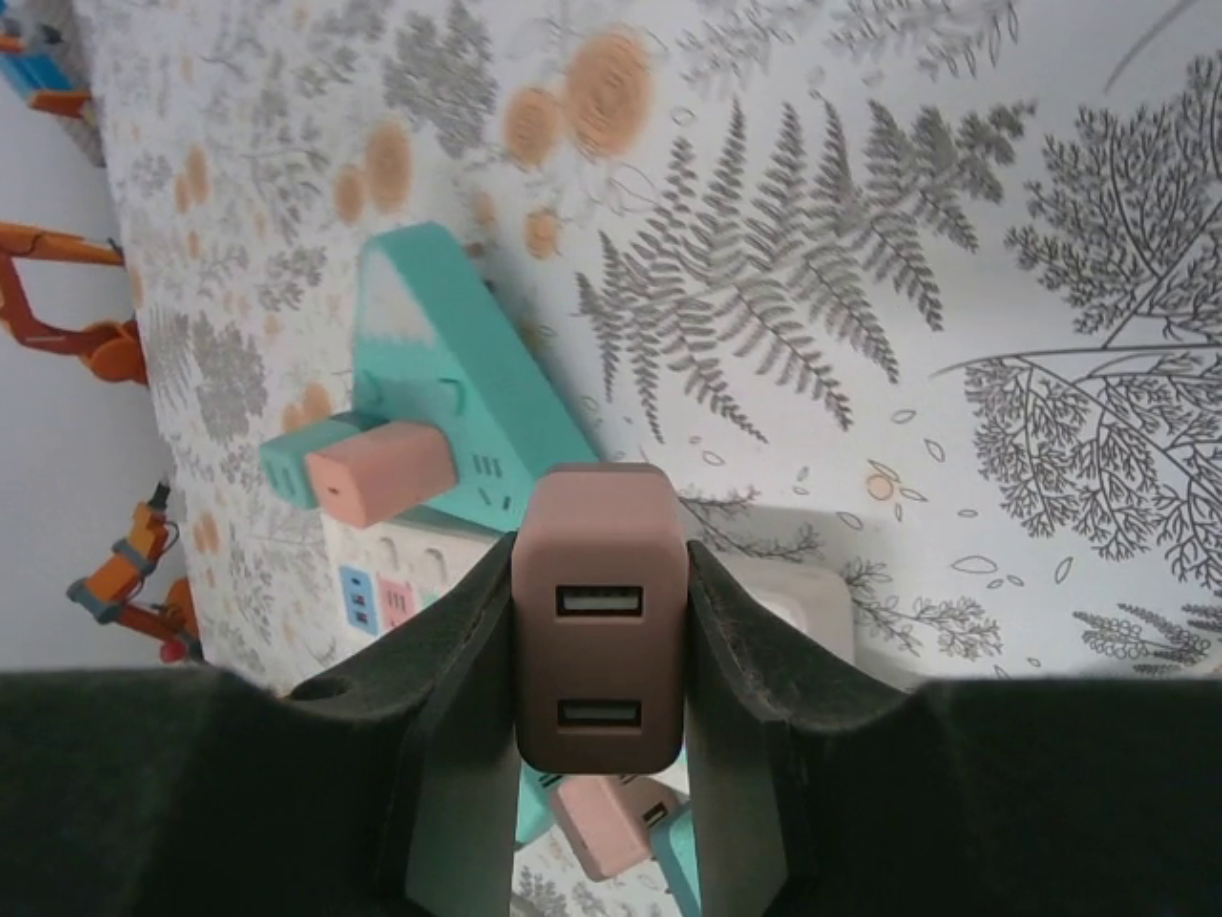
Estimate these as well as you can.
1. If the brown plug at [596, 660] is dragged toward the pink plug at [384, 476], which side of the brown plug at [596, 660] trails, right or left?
right
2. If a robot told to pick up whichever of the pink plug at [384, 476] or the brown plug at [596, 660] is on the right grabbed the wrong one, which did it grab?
the pink plug
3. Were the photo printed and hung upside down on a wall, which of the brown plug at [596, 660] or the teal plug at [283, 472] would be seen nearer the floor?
the teal plug
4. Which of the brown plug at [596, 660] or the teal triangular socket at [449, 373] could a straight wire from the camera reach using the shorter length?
the brown plug
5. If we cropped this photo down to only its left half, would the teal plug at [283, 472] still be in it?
yes
